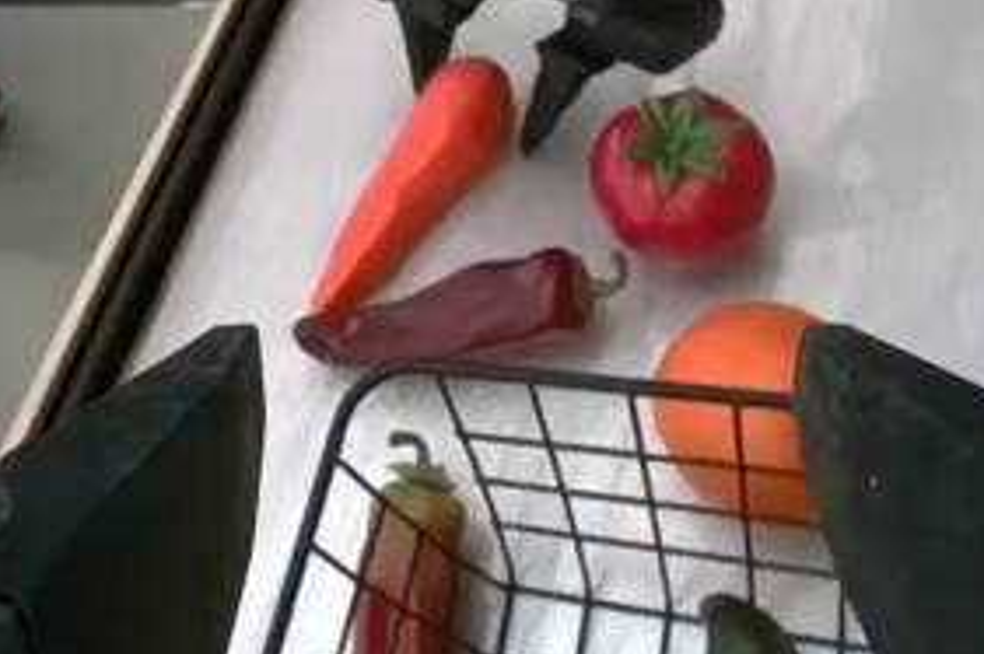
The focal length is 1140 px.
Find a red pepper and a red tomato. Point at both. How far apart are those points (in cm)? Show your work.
Red pepper: at (407, 578), depth: about 38.9 cm
Red tomato: at (681, 155), depth: about 42.3 cm
Difference in the image plane: about 17.8 cm
Depth difference = 42.3 - 38.9 = 3.4 cm
Distance = sqrt(difference in the image plane^2 + depth difference^2) = sqrt(17.8^2 + 3.4^2) = 18.1 cm
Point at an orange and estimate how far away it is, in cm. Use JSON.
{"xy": [737, 347], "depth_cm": 36.7}
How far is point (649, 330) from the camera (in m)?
0.454
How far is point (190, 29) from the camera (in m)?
1.917
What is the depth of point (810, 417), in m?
0.104
